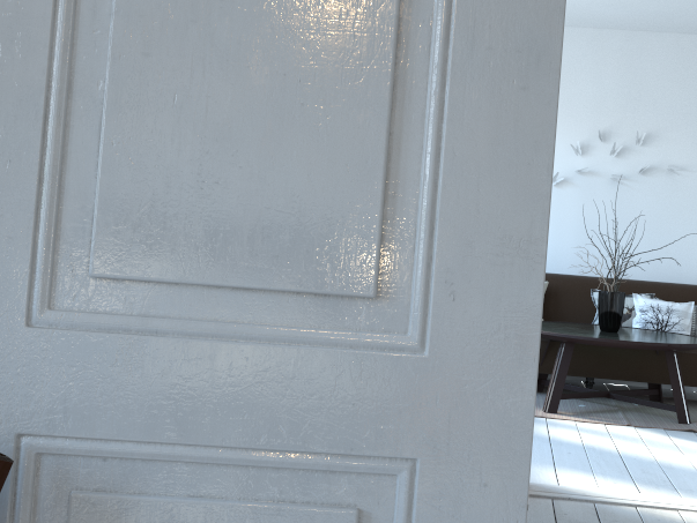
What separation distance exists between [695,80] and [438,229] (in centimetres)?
738

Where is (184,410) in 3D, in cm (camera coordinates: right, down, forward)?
(-17, 16, 111)

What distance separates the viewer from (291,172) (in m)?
1.10

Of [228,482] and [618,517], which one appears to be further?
[618,517]

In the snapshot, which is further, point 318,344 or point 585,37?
point 585,37

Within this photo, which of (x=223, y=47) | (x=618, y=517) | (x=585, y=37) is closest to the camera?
(x=223, y=47)

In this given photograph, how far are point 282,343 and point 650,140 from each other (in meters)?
7.31

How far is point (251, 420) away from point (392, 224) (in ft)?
0.84

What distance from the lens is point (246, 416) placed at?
111 cm

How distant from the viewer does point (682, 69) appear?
25.8ft

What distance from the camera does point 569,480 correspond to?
4510mm

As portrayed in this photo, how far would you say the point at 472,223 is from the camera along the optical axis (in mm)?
1100

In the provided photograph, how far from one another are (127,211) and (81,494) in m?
0.30

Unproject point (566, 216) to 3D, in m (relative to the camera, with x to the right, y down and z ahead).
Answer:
(1.73, -0.36, 8.03)

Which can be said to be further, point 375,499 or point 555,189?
point 555,189

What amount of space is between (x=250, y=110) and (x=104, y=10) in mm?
187

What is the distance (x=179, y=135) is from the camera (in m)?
1.10

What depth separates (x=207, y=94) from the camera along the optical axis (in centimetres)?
110

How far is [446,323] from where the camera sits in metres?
1.10

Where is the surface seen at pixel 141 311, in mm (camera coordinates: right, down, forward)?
(-218, 52, 1112)

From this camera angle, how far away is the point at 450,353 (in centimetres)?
110

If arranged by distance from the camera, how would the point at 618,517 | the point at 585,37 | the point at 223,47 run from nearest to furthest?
1. the point at 223,47
2. the point at 618,517
3. the point at 585,37

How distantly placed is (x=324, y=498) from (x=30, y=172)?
464 millimetres
